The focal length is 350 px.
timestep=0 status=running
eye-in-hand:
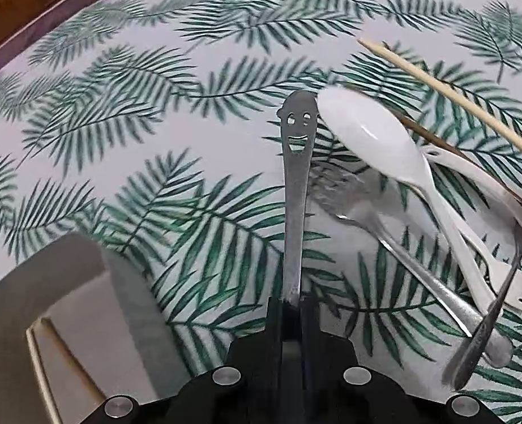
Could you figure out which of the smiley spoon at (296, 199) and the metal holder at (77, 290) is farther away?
the metal holder
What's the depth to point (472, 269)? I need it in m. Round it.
about 0.17 m
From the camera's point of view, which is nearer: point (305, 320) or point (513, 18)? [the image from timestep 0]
point (305, 320)
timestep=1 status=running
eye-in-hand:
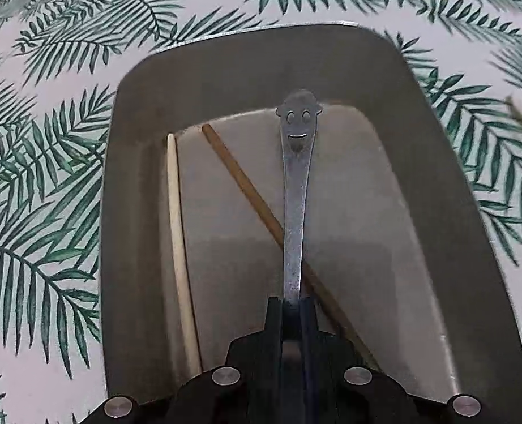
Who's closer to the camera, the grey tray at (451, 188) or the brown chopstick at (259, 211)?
the grey tray
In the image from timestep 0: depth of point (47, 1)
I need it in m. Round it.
about 0.81 m
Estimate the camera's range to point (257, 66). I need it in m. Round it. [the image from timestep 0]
about 0.28 m
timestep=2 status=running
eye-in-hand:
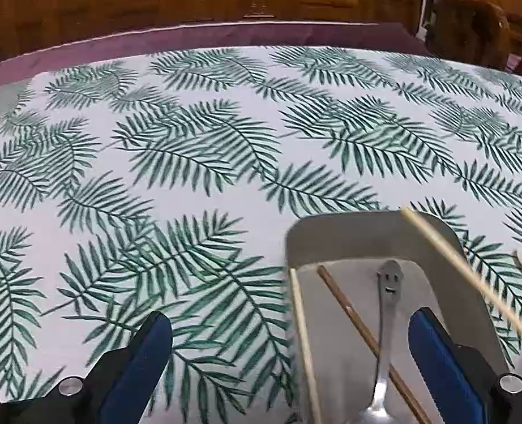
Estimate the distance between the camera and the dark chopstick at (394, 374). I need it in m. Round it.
about 0.20 m
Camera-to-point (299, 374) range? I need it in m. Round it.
about 0.20 m
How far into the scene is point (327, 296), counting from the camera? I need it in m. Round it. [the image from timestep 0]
about 0.19 m
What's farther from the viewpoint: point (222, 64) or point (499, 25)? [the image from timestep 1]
point (499, 25)
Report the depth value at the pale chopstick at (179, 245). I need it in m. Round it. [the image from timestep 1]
about 0.15 m
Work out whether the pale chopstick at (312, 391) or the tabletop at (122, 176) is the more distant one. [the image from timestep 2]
the tabletop
